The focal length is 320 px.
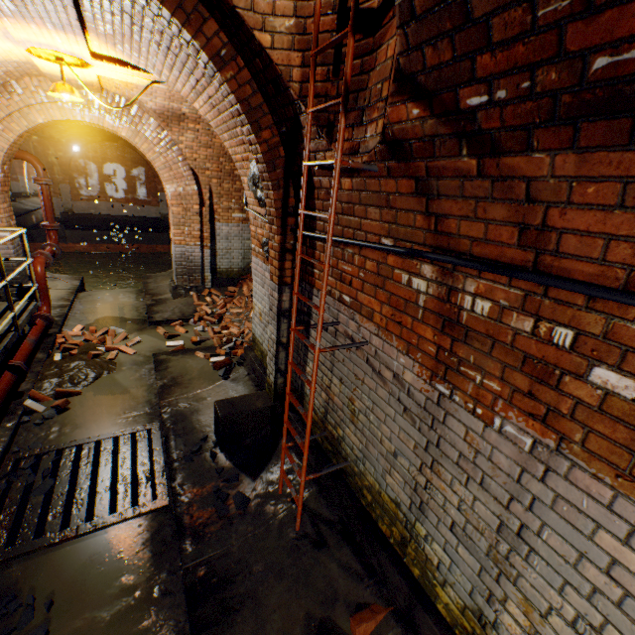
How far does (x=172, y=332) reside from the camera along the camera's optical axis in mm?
7258

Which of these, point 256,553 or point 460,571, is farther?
point 256,553

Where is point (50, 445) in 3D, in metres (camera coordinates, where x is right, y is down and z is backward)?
(-3.29, 1.58, -3.91)

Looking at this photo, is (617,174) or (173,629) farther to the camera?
(173,629)

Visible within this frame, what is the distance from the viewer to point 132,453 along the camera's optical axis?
13.0 ft

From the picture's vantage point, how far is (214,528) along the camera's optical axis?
121 inches

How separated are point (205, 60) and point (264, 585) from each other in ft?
14.2

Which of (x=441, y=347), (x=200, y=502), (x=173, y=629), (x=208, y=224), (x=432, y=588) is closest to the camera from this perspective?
(x=441, y=347)

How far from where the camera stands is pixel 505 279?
58.2 inches

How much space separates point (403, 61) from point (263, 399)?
11.9ft

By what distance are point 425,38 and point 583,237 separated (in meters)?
1.04

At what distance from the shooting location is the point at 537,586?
1551 millimetres

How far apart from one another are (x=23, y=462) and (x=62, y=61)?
18.1 feet

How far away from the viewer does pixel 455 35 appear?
124cm

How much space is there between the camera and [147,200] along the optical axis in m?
20.3

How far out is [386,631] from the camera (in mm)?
2229

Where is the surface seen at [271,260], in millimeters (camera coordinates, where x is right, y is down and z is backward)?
(-519, -642, -3570)

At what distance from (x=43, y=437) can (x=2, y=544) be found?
1.49m

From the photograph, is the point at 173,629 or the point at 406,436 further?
the point at 173,629

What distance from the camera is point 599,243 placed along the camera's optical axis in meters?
1.14

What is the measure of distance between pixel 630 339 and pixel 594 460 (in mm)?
525

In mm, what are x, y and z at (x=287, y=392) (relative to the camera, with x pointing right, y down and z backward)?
(-273, 676, -2863)

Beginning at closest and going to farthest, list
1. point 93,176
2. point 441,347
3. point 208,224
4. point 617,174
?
point 617,174 → point 441,347 → point 208,224 → point 93,176
